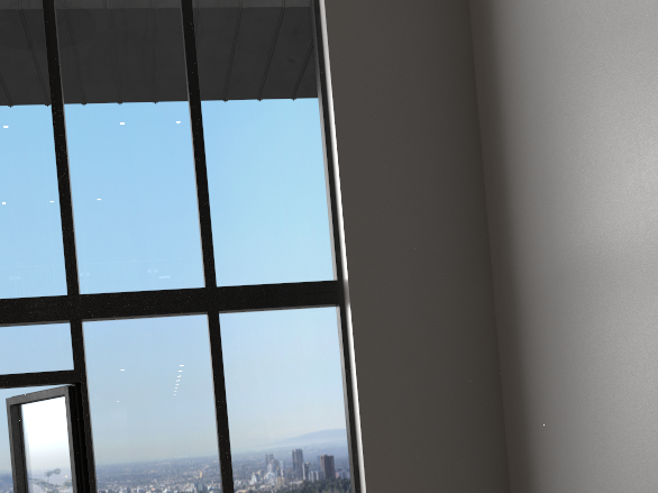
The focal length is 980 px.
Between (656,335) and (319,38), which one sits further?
(319,38)

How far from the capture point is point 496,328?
643 centimetres

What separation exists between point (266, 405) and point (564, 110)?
8.35 ft

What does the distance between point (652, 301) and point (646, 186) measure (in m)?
0.51

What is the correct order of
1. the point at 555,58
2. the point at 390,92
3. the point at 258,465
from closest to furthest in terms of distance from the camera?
the point at 555,58, the point at 258,465, the point at 390,92

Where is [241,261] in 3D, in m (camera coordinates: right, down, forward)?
(-0.57, 0.10, 6.52)

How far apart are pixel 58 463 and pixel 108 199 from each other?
172 centimetres

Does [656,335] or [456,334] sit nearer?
[656,335]

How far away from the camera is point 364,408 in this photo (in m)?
6.18

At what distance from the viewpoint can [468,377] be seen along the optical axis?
634 cm

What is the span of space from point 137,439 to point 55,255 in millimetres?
1267

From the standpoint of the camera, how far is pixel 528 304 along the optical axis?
5903 mm

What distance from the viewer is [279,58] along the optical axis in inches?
270

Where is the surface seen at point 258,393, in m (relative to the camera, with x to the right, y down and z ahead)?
(-0.46, 0.95, 6.35)

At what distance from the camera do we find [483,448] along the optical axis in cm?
625

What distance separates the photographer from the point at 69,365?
6184 mm

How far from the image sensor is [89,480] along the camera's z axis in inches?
238

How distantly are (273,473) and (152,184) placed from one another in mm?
2012

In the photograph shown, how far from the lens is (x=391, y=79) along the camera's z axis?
6.67 metres

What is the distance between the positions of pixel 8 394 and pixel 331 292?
18270mm

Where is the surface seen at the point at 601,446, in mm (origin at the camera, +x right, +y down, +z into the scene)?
(1397, 1009, 4946)

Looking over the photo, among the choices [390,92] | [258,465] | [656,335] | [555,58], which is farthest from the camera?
[390,92]

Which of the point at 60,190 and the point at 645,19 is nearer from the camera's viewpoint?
the point at 645,19
